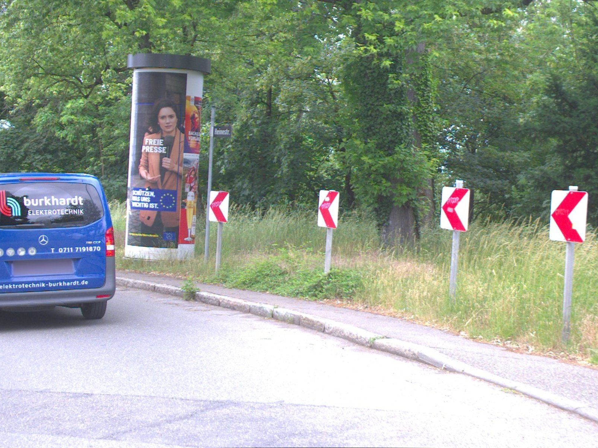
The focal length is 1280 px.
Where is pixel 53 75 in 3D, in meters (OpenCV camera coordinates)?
(-6.08, -3.65, 31.74)

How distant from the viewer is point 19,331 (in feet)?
49.8

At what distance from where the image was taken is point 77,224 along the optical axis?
14.9 metres

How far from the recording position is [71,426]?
8.96m

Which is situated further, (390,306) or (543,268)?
(390,306)

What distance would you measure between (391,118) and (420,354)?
10.8m

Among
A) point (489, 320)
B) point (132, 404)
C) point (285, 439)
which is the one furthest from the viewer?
point (489, 320)

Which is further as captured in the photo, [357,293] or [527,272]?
[357,293]

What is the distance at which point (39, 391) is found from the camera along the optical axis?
35.1 feet

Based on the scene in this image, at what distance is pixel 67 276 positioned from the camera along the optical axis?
1476 centimetres

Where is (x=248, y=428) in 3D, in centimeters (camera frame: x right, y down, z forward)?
(-34, 139, 877)

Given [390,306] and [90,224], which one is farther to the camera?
[390,306]

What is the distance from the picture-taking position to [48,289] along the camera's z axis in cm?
1465

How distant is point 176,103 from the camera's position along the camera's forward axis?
2449 centimetres

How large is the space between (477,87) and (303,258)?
18865 millimetres

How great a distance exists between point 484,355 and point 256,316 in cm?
481

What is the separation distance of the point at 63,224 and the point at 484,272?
508 cm

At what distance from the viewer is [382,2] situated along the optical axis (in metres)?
20.3

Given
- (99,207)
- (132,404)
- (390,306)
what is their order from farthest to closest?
(390,306)
(99,207)
(132,404)

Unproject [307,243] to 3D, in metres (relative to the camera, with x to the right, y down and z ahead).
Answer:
(0.15, 0.33, 22.03)

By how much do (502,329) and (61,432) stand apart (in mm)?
6034

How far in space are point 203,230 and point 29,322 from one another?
9.25 metres

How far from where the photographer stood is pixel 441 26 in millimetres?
18589
